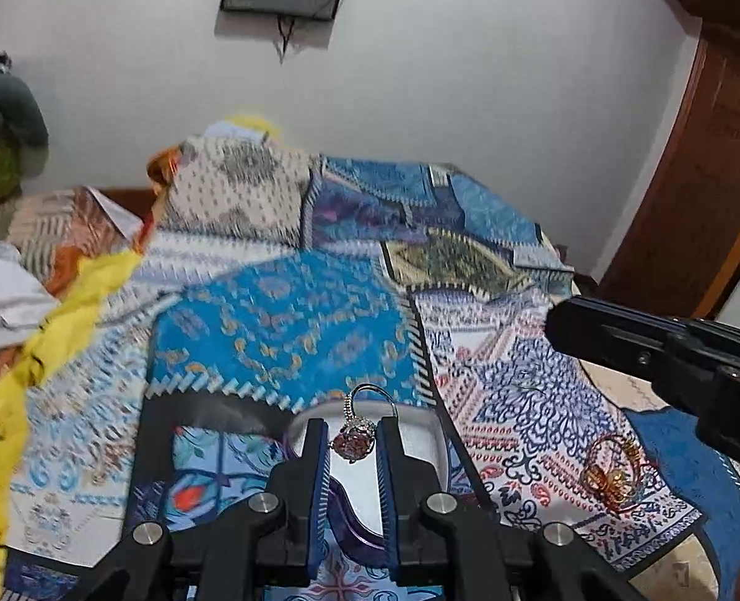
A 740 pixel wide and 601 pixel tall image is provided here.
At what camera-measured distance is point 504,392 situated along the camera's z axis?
10.82 inches

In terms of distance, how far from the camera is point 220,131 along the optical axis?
0.641 metres

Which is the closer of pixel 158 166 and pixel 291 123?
pixel 158 166

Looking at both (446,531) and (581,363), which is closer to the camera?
(446,531)

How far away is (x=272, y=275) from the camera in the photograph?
0.362 m

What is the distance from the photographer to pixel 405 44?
1.210 m

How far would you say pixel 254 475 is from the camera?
7.70 inches

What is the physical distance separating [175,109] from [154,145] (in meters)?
0.168

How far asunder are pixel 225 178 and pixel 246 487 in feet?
1.622

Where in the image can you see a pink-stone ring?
[353, 444]

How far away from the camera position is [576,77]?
136.2 centimetres

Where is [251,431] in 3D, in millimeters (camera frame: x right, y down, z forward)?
(-74, 81, 220)

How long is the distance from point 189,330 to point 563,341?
244mm

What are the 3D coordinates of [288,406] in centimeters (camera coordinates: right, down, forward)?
(-5.6, 7.3, 25.2)

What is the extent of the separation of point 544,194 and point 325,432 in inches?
77.02

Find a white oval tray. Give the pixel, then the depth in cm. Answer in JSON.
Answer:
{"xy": [415, 431], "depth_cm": 22.4}

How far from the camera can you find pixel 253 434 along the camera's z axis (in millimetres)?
218

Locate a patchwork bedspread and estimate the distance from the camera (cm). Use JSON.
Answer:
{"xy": [291, 320], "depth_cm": 31.6}

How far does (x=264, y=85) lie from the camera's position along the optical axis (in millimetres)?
1209
